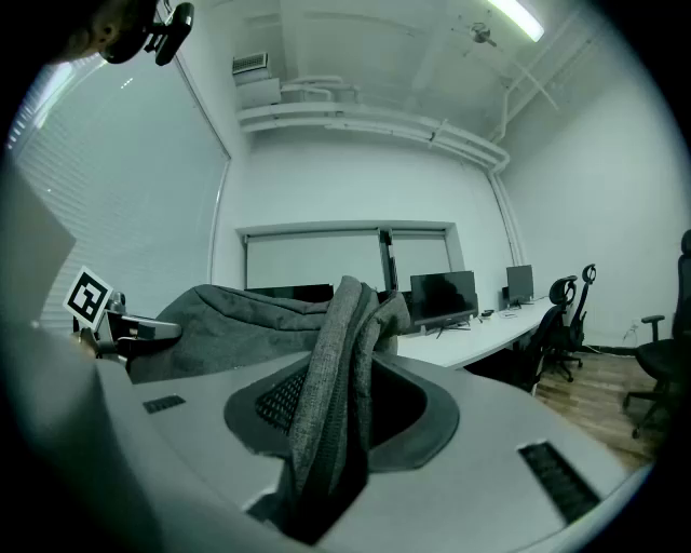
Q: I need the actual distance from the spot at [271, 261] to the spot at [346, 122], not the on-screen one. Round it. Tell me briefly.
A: Just about 1.5 m.
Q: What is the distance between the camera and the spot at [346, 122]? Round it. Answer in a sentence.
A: It's 1.2 m away.
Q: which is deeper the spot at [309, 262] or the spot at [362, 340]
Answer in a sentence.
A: The spot at [309, 262] is more distant.
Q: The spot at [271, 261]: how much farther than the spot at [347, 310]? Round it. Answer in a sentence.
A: Depth difference is 1.3 m.
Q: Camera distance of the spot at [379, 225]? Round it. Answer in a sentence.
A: Its depth is about 1.5 m.
